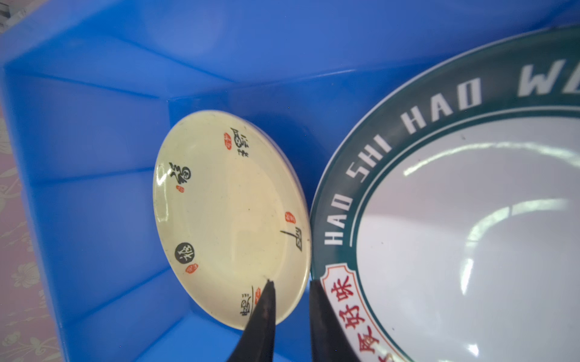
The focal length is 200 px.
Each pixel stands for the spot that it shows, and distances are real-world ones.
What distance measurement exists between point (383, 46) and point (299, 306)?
0.17 m

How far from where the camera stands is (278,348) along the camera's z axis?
7.02 inches

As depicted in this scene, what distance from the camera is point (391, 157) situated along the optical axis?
0.341 feet

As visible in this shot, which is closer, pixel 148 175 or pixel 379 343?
pixel 379 343

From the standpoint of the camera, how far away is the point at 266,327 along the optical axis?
0.219ft

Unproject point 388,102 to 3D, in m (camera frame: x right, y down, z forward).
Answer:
(0.044, -0.032, 0.093)

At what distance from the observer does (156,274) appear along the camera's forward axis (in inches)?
7.61

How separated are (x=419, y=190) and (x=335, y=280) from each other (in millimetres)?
68

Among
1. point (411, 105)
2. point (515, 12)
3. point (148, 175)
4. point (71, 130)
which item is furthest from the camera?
point (148, 175)

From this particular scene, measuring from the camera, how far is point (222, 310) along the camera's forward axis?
0.17 meters

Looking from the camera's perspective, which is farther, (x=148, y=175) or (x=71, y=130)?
(x=148, y=175)

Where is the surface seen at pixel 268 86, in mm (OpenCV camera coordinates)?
(-16, -59, 142)

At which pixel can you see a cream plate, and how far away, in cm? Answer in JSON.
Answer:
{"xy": [226, 213], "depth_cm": 16.4}

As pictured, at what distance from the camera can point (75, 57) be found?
3.97 inches

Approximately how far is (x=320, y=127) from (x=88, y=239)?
0.18 m

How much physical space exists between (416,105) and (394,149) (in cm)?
2.1

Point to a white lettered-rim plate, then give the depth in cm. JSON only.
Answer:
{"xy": [470, 234], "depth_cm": 9.9}

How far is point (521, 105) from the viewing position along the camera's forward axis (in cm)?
8.0

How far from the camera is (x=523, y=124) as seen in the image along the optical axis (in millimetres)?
82
